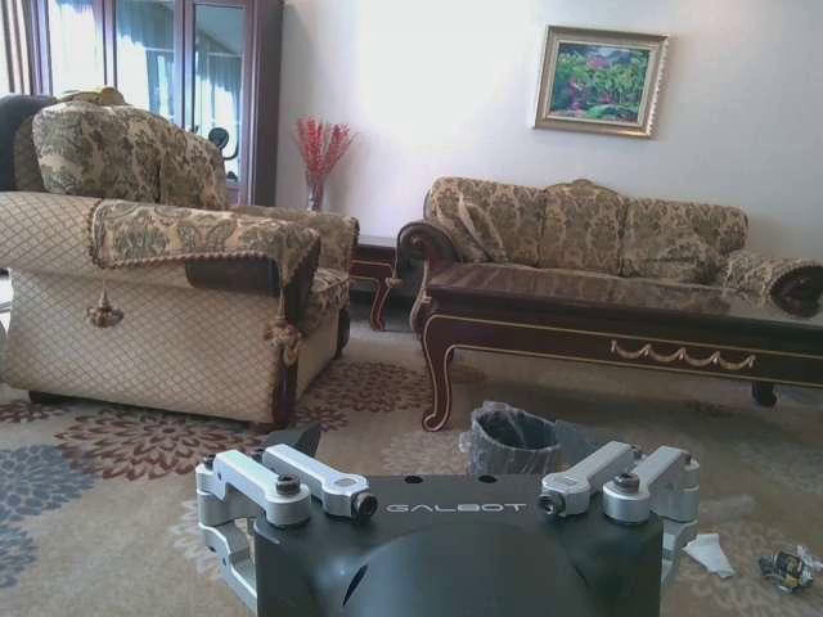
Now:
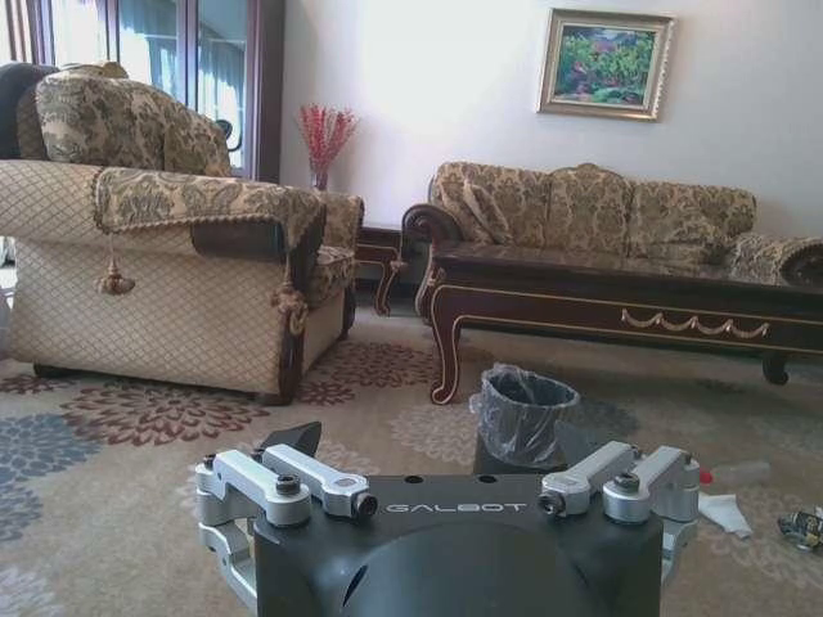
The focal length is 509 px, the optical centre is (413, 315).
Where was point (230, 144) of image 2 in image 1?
[227, 153]
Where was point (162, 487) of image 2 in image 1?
[156, 526]
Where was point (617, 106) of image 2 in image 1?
[612, 122]
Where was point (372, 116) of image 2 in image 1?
[369, 128]
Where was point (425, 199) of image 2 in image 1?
[420, 213]
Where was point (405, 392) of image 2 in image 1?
[398, 418]
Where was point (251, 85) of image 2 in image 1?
[248, 97]
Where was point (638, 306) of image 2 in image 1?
[627, 337]
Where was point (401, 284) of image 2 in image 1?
[397, 297]
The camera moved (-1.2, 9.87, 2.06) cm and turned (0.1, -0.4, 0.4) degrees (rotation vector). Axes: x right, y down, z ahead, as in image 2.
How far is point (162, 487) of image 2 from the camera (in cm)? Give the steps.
In image 1: (156, 526)
Lens distortion: small
With the camera's turn undone = (156, 526) rotated by (-0.1, 0.4, -0.4) degrees = (162, 528)
Parallax in y = 528 - 487 = 41 px
Pixels from centre = 528 - 315 = 213 px
Depth = (focal length * move down - pixels from centre * move ahead) / parallax = (509 * 9.87 - 213 * 2.06) / 41 = (5023.83 - 438.78) / 41 = 4585.05 / 41 = 111.8 cm
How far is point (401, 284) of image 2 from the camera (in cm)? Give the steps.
In image 1: (397, 297)
Lens distortion: small
With the camera's turn undone = (397, 297) rotated by (-0.1, 0.4, -0.4) degrees = (400, 298)
Parallax in y = 298 - 284 = 14 px
Pixels from centre = 298 - 315 = -17 px
Depth = (focal length * move down - pixels from centre * move ahead) / parallax = (509 * 9.87 - (-17) * 2.06) / 14 = (5023.83 - (-35.02)) / 14 = 5058.85 / 14 = 361.3 cm
